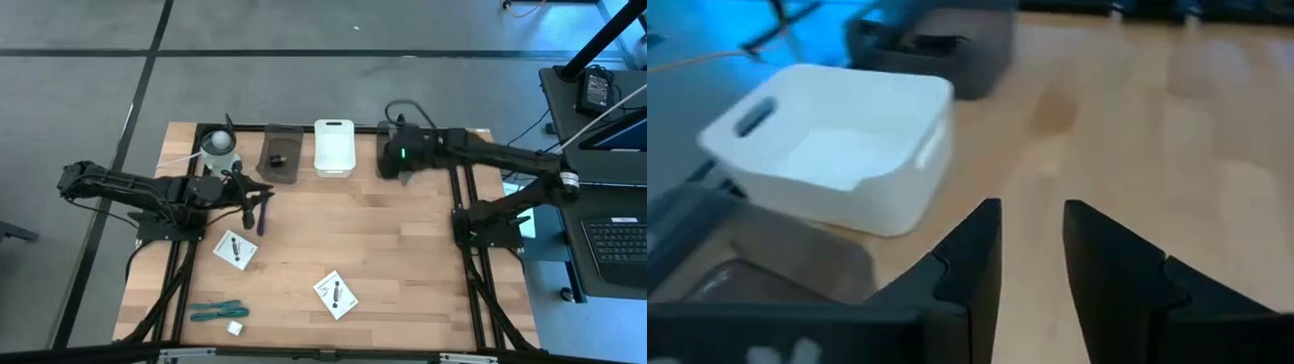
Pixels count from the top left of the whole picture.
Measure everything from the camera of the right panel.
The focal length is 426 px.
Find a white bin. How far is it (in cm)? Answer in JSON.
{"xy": [841, 160], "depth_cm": 44.2}
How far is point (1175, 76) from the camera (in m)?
0.515
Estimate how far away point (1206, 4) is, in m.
0.613
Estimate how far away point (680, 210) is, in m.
0.312
